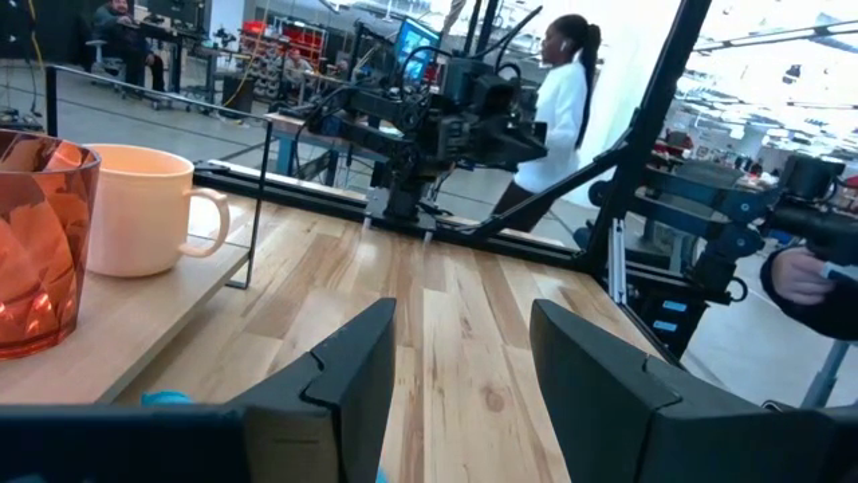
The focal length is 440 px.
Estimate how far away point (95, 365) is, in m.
0.260
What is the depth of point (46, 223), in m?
0.228
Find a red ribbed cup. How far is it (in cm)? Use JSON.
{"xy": [32, 248], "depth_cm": 22.8}
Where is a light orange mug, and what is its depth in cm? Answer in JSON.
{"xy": [134, 208], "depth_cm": 31.6}
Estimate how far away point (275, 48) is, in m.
4.264
